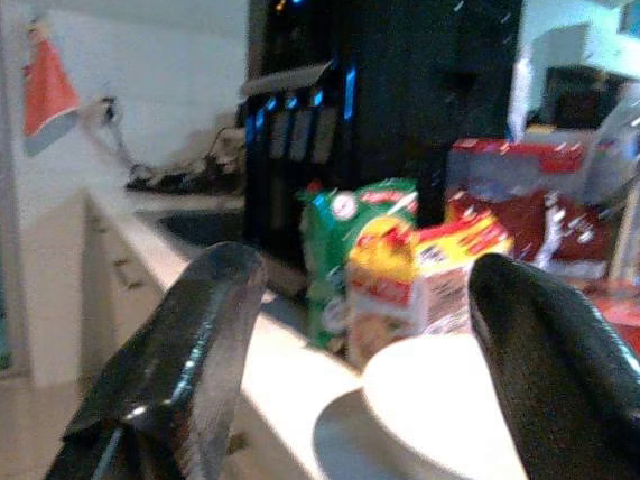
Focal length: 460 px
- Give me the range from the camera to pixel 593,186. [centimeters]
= 53
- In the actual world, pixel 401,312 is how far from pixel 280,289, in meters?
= 0.28
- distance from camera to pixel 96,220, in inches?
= 48
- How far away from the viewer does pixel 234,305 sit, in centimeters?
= 8
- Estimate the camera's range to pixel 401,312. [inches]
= 15
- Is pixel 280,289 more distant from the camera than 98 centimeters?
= No.
